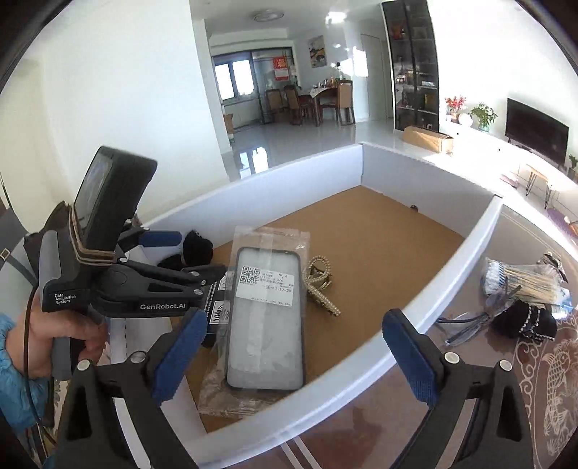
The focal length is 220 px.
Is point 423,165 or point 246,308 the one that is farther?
point 423,165

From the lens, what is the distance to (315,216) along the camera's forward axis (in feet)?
1.201

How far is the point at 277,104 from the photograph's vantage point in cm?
412.5

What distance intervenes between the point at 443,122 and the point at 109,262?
320.2 cm

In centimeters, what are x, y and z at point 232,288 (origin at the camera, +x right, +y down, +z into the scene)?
(-5.9, 4.0, 21.0)

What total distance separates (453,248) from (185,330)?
0.327 m

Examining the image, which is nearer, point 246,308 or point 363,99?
point 246,308

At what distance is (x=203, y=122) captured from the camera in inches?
58.88

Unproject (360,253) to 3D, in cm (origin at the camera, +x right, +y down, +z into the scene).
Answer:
(8.7, 0.7, 28.1)

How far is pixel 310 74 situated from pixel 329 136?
2.325 meters

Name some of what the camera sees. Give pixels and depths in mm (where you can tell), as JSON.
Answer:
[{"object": "pearl clip", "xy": [320, 284], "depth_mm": 247}, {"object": "bagged phone case", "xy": [265, 320], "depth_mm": 190}, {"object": "tabletop", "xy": [542, 364]}]

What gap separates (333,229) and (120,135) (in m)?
1.821

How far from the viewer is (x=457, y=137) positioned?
1921 millimetres

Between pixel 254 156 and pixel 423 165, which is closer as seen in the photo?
pixel 423 165

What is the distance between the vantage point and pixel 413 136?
2239mm

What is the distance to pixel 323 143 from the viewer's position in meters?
2.622

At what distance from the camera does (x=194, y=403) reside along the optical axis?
6.17 inches

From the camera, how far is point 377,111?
12.094 ft
